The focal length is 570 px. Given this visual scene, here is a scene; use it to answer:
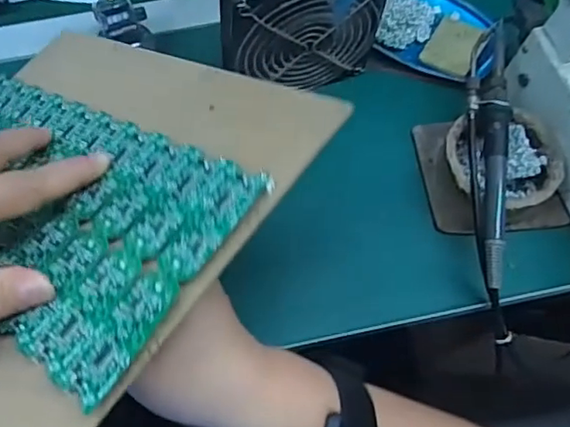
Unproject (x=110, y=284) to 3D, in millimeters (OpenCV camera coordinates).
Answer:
(-80, 32, 254)

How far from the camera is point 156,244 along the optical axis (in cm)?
26.1

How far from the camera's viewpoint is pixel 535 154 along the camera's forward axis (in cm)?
45.0

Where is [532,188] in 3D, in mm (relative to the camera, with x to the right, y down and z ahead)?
(187, -20, 463)

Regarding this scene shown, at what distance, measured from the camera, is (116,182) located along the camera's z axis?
0.292 m

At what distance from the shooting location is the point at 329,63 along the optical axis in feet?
1.549

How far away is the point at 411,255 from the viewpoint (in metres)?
0.484

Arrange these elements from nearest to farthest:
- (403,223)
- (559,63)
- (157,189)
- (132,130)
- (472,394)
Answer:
(157,189) < (132,130) < (559,63) < (403,223) < (472,394)

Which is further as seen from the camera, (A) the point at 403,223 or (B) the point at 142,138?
(A) the point at 403,223

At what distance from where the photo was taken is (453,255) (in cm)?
46.1

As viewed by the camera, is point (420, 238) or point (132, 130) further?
point (420, 238)

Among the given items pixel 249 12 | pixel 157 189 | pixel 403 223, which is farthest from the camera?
pixel 403 223

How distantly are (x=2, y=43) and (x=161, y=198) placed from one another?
12.90 inches

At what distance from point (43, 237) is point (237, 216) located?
0.109 metres

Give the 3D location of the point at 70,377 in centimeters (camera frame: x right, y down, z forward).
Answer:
(-8.9, 6.8, 23.0)

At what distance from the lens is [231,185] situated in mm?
265

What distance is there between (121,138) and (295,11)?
0.168 metres

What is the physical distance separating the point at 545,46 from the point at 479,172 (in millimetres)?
107

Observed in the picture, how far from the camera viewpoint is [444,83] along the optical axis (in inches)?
19.21

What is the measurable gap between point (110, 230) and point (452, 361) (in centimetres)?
110.8

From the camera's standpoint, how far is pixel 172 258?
253 mm

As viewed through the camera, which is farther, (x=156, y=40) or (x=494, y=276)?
(x=156, y=40)

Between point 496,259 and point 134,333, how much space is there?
0.268 metres
